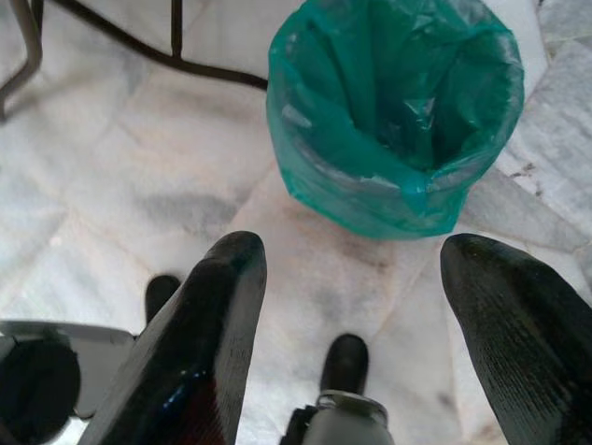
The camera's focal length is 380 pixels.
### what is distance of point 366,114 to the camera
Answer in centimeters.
Around 51.7 centimeters.

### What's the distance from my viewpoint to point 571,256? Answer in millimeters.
It's about 626 millimeters away.

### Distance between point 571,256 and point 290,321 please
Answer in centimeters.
It's about 48.6 centimeters.

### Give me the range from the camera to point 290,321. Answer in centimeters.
Estimated at 64.4 centimeters.

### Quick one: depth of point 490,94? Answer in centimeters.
The camera is 41.5 centimeters from point 490,94.

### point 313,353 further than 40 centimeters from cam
yes

